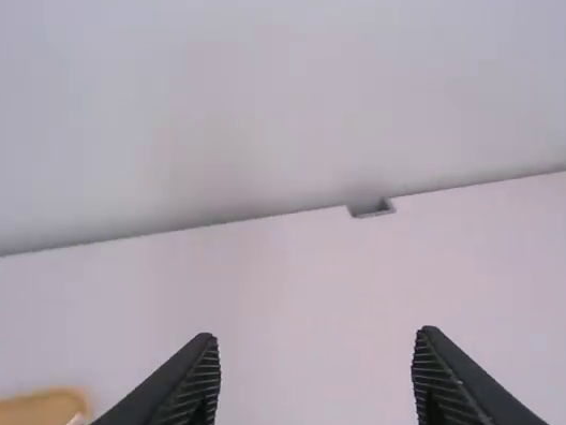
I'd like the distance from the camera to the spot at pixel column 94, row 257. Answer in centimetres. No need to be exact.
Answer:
52 centimetres
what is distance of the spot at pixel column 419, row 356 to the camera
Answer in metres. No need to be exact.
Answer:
0.09 metres
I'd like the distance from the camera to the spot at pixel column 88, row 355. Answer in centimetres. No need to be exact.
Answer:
43 centimetres
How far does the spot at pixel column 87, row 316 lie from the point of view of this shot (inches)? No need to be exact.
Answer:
18 inches
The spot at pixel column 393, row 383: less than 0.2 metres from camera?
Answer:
No
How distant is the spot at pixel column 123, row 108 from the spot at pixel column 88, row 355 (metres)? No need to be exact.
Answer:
0.25 metres
